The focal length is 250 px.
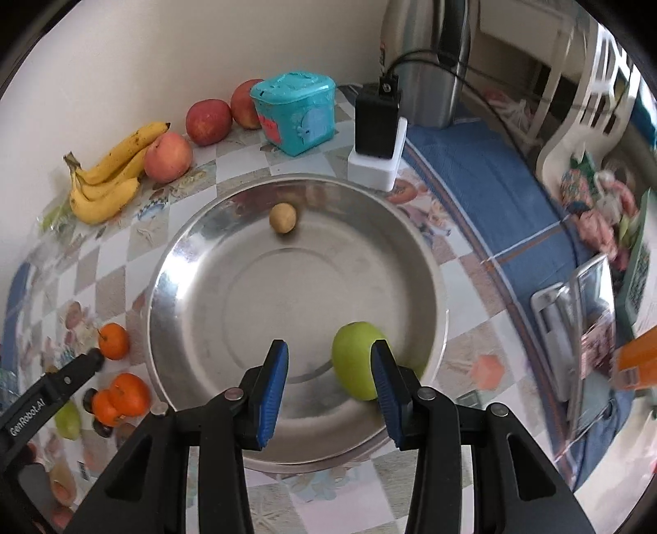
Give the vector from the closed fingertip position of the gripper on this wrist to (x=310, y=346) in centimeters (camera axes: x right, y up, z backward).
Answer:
(-1.4, -1.1, -5.5)

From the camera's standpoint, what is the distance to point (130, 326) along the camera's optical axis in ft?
0.66

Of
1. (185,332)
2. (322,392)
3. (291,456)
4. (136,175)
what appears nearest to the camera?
(291,456)

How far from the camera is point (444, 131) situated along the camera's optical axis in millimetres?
291

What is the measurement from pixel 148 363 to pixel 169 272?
0.08 meters

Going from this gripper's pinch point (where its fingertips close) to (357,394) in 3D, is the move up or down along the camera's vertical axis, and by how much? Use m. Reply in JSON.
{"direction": "down", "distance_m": 0.036}

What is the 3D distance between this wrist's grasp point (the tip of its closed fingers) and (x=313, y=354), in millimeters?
56

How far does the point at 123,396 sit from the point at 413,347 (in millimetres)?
235

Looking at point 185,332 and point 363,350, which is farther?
point 185,332

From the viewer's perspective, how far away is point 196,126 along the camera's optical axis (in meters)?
0.27

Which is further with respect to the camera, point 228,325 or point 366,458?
point 228,325

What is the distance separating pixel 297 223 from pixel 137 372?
0.708ft

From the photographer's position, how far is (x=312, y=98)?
21.3cm

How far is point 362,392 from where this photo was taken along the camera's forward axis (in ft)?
0.49

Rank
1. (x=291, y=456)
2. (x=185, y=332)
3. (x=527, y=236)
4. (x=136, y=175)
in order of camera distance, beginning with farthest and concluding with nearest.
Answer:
(x=136, y=175) → (x=527, y=236) → (x=185, y=332) → (x=291, y=456)

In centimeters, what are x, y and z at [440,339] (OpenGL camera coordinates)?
(7.3, -3.6, -14.8)

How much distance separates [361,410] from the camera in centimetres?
15.8

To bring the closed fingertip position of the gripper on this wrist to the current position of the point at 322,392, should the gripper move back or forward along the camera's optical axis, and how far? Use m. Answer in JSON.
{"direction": "forward", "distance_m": 0.040}

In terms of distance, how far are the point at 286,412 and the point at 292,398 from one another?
12 millimetres

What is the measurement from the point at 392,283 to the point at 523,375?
14.5 cm

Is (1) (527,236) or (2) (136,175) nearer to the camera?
(1) (527,236)

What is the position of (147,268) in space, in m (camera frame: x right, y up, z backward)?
(-0.196, 0.015, -0.225)

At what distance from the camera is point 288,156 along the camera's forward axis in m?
0.28

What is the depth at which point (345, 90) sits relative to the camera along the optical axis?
1.143ft

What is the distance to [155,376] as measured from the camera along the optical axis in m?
0.15

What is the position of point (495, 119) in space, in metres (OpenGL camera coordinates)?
(0.313, 0.305, -0.318)

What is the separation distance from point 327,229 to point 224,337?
12.9 cm
